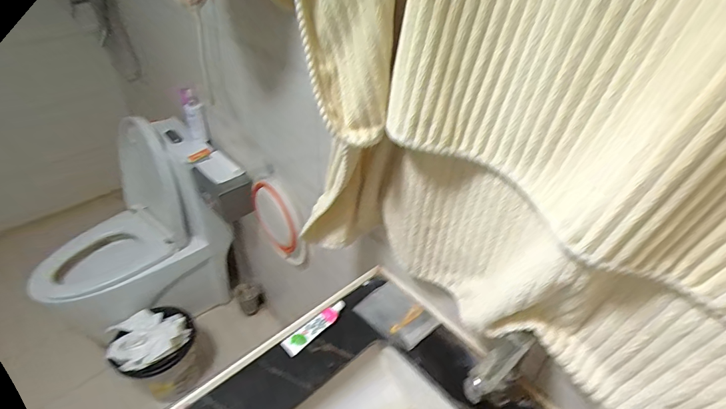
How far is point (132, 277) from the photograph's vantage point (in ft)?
4.619

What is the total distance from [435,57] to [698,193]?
282mm

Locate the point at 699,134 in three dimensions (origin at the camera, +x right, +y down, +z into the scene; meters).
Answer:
(0.258, -0.054, 0.307)

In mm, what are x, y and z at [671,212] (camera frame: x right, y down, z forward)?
(269, 7, 349)

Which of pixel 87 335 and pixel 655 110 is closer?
pixel 655 110

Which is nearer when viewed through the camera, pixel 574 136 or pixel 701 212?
pixel 701 212

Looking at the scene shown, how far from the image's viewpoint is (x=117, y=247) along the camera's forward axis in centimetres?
156.1

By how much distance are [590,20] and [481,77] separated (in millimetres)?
125

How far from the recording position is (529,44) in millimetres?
421

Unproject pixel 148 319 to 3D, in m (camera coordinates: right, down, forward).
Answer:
(-0.768, 0.411, 1.431)

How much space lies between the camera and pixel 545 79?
16.41 inches

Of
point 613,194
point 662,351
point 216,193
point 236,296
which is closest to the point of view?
point 613,194

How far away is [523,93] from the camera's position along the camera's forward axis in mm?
445

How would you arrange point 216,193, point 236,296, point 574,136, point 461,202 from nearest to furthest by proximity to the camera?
point 574,136, point 461,202, point 216,193, point 236,296

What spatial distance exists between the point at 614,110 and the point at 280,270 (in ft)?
4.732

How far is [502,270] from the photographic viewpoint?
58.3 centimetres

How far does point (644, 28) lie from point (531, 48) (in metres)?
0.102

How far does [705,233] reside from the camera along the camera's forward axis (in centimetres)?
36.8

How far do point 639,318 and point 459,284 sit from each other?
279mm

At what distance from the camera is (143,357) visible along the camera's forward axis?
1.272 m

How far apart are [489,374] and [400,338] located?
9.77 inches

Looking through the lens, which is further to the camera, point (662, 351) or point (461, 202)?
point (461, 202)

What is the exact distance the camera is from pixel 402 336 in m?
0.762
